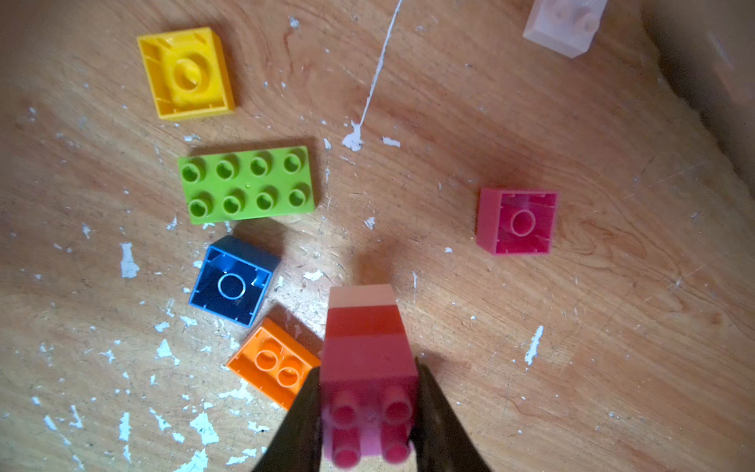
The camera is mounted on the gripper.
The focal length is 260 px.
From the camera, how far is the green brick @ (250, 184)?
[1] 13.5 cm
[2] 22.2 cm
[1]

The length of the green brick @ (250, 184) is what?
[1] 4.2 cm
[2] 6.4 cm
[2]

